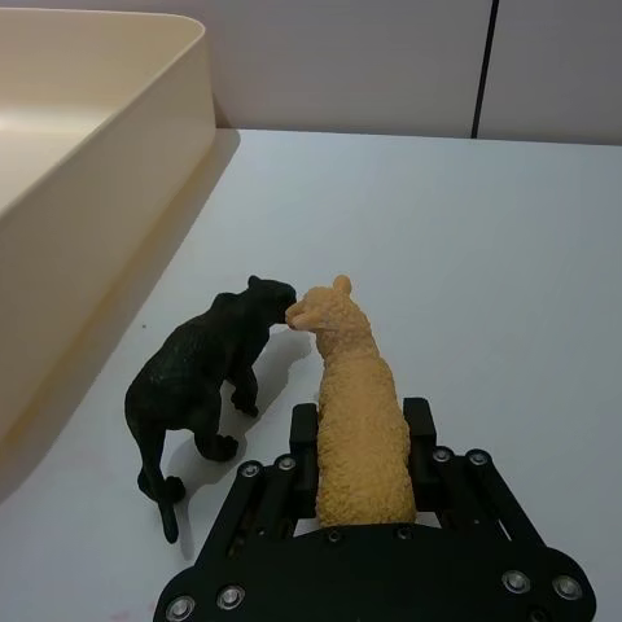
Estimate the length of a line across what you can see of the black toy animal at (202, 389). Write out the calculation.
Real span ≈ 9.1 cm
Endpoints: (139, 483), (277, 281)
Span in pixels = sqrt((277 - 139)^2 + (483 - 281)^2) = 245 px
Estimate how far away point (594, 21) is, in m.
0.35
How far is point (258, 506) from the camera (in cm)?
13.8
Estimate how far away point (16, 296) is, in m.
0.18
